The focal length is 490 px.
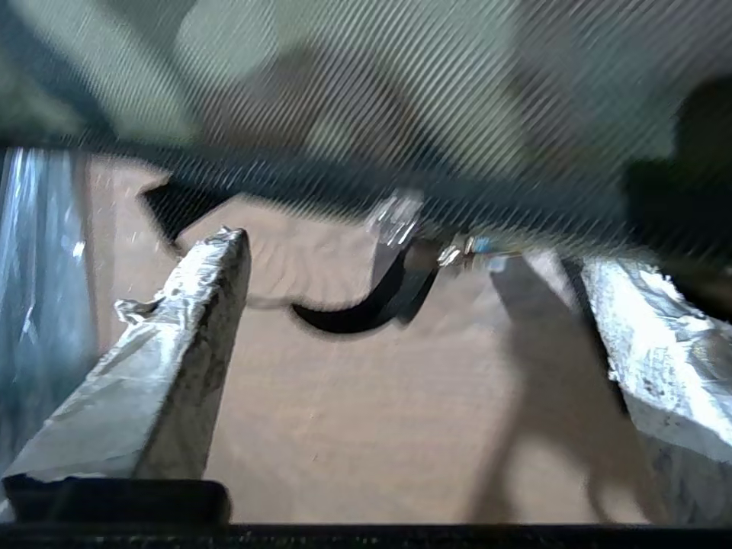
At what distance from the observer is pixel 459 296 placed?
0.854ft

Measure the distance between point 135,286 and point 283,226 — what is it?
187 millimetres

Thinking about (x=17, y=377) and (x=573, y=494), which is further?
(x=17, y=377)

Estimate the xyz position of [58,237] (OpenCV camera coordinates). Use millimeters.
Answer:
(-285, -34, 460)

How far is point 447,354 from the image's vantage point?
26.8 cm

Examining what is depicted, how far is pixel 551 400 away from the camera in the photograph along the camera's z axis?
0.237 m

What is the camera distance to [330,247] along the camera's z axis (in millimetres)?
309

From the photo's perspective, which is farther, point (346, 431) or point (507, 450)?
point (346, 431)

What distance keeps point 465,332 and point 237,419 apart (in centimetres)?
20.7

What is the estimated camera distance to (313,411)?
1.082 feet

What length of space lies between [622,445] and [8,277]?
513mm

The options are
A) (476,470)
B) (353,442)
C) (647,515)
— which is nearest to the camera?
(647,515)

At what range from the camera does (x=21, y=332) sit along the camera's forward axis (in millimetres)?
463

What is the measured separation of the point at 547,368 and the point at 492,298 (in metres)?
0.043

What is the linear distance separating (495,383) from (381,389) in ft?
0.239

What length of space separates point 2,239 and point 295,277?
312 millimetres

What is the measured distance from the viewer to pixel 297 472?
344 millimetres

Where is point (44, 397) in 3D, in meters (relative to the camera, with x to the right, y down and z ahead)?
(-0.306, 0.118, 0.473)

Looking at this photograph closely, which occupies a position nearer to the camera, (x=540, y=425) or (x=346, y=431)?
(x=540, y=425)

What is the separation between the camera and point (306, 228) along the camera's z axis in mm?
319

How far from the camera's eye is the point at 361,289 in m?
0.297

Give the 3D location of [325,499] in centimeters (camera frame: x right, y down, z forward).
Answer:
(-2.8, 15.2, 33.2)

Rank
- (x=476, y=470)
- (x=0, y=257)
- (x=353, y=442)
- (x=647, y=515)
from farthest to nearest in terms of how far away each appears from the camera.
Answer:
(x=0, y=257), (x=353, y=442), (x=476, y=470), (x=647, y=515)
